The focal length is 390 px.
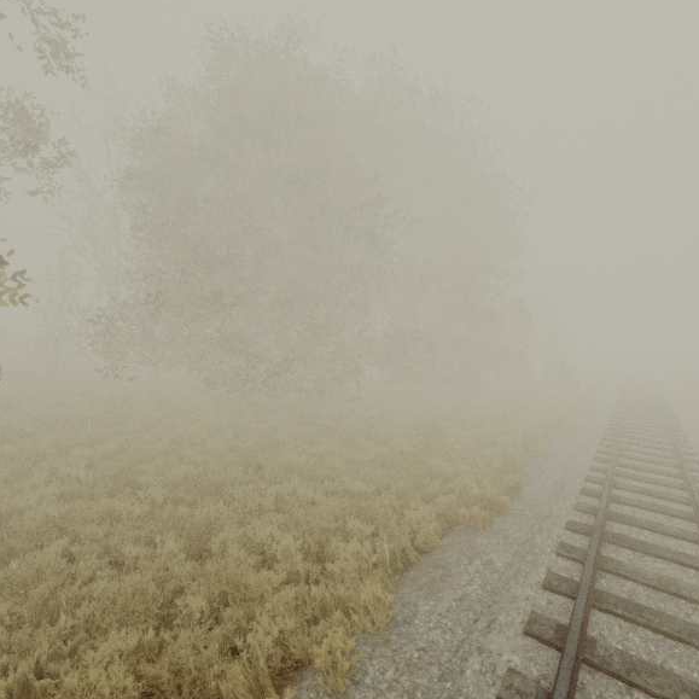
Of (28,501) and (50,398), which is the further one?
(50,398)

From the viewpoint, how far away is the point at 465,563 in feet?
19.1

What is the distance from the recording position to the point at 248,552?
6285mm

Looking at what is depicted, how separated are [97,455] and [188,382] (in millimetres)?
13167

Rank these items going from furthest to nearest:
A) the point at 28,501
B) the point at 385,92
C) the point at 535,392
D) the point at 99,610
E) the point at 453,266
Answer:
the point at 535,392
the point at 453,266
the point at 385,92
the point at 28,501
the point at 99,610

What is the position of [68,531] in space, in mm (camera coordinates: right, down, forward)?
(-4762, 3086, 6830)

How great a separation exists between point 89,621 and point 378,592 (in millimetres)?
3427

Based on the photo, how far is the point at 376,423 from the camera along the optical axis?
1465 centimetres

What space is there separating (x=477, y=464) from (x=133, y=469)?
8.64 metres

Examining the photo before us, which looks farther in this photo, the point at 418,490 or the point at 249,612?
the point at 418,490

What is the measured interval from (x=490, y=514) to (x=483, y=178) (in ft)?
74.5

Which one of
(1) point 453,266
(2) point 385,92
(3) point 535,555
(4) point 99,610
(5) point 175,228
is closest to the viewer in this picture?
(4) point 99,610

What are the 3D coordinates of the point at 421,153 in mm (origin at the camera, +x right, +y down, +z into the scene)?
(4083, -10968, 21246)

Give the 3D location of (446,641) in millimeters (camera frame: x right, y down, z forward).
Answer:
(1080, 3238, 4319)

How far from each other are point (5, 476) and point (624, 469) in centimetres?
1467

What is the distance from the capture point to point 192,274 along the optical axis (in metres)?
14.2

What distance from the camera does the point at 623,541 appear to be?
20.3 feet

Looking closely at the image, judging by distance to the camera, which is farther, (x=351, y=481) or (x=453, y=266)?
(x=453, y=266)

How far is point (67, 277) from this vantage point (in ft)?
76.4

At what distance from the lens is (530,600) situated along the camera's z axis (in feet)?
15.7

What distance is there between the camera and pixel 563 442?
12.9 metres

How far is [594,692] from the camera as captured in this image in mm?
3581

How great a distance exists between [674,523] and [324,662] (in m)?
7.07
